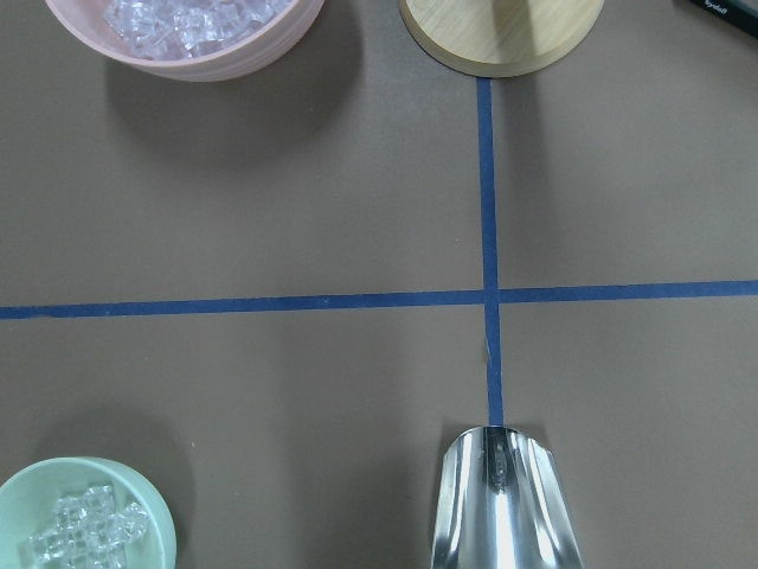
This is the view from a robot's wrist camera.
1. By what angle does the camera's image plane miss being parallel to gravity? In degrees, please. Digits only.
82
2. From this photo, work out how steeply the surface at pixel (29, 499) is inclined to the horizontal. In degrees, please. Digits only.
62
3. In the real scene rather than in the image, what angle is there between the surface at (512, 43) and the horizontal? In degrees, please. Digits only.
4
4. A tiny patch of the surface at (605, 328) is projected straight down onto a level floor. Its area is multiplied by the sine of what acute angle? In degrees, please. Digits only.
90
